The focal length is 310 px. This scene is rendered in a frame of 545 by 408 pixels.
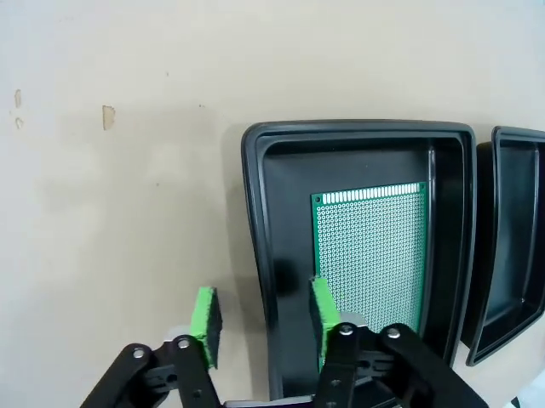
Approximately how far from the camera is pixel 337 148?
152 mm

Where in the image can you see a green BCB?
(370, 255)

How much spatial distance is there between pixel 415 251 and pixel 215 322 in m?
0.133

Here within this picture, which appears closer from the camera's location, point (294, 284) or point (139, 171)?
point (139, 171)

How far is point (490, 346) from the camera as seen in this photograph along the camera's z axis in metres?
0.201

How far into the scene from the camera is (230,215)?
0.500ft

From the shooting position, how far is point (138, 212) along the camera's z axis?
0.460 ft

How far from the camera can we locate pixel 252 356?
0.545ft

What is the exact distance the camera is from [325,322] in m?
0.109

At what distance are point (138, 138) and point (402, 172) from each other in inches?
5.81

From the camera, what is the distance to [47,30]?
11.3 centimetres

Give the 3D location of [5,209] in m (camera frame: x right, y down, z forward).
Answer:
(-0.140, 0.001, 0.120)

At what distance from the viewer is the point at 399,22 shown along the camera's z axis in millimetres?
164

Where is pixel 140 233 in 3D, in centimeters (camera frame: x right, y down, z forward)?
(-6.4, 1.3, 14.2)

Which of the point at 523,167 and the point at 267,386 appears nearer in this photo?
the point at 267,386

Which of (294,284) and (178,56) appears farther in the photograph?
(294,284)

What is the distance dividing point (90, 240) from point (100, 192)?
25 millimetres

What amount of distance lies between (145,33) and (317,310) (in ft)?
0.505
